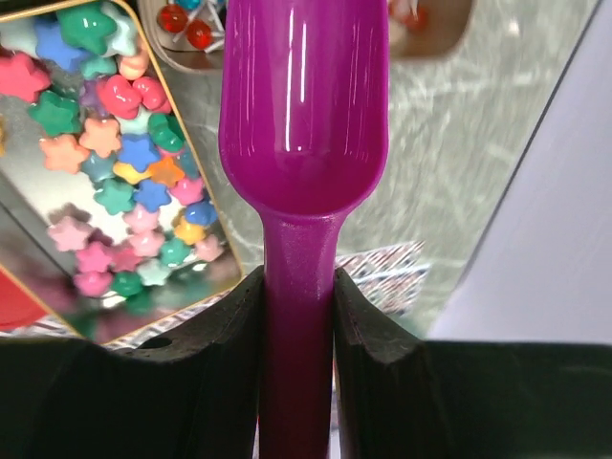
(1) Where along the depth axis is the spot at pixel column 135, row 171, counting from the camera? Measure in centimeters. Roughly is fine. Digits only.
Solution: 23
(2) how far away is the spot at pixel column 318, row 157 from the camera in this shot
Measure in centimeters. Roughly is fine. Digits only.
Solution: 11
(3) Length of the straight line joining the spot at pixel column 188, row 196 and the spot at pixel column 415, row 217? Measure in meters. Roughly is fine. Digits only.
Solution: 0.24
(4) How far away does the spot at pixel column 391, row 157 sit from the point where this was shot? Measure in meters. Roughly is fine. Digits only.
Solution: 0.34
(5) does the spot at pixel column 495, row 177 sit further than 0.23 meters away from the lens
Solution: yes
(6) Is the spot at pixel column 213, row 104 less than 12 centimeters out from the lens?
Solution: no
